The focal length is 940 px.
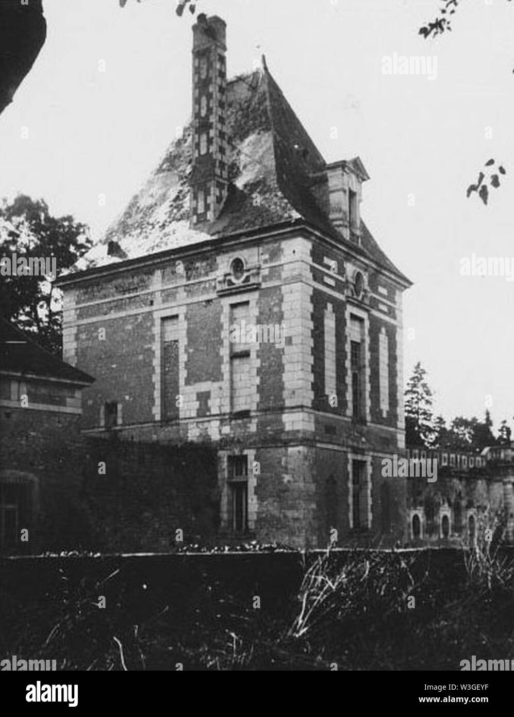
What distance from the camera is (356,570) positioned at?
9.62 m

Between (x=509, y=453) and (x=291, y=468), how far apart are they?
49.2 ft

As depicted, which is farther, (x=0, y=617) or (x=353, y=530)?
(x=353, y=530)

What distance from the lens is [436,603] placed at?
10344 millimetres

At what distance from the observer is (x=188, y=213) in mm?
24734

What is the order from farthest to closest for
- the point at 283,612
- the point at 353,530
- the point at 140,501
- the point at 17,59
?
the point at 353,530 → the point at 140,501 → the point at 283,612 → the point at 17,59

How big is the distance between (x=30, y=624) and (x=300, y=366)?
14277mm

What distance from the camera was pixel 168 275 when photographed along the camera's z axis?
948 inches

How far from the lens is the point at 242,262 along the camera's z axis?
2286cm

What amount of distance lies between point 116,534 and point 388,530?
8820 mm

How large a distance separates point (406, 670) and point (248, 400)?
14.6m

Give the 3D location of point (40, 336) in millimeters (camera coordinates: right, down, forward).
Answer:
(-7499, -761, 32531)

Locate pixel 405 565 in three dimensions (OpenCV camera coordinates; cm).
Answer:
(162, 225, 1020)

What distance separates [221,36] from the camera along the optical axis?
24.1 meters

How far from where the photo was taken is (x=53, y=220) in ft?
107

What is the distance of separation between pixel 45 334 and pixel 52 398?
15890 mm

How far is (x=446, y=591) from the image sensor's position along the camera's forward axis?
10664 mm

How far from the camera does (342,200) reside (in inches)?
953

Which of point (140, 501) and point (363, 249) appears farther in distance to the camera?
point (363, 249)

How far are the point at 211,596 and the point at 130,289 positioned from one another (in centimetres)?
1688

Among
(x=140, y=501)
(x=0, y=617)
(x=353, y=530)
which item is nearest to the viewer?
(x=0, y=617)

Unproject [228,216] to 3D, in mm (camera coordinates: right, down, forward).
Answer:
(-730, -3579, 23703)

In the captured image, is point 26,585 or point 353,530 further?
point 353,530
